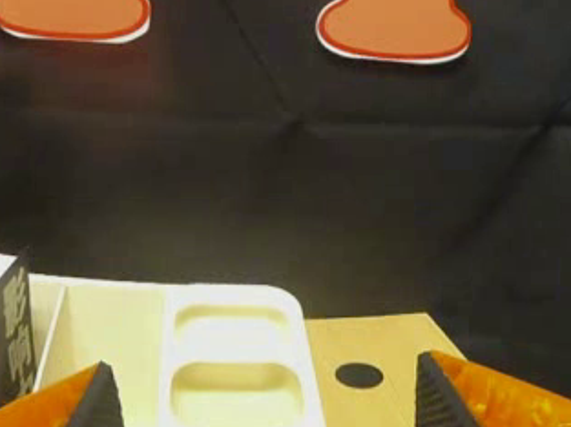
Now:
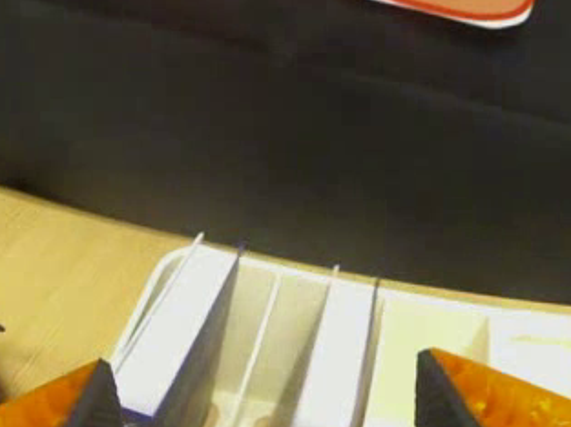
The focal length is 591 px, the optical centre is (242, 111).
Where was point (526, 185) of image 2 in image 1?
[217, 187]
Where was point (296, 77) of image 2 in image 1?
out of view
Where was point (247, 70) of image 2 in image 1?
out of view
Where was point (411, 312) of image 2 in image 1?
[94, 295]
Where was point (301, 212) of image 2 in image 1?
[30, 252]
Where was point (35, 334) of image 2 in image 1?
out of view
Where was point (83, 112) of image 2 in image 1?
out of view
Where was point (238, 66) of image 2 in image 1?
out of view
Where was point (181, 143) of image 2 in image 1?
out of view
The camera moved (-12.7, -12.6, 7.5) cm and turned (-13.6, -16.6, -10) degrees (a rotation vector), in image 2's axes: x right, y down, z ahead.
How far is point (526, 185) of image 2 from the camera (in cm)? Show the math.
Match in image 1: (217, 187)
Lens distortion: too large to triangulate
Estimated depth ≈ 52.5 cm
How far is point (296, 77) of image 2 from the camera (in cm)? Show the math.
Match in image 1: out of view, so can't triangulate
Estimated depth ≈ 51.7 cm
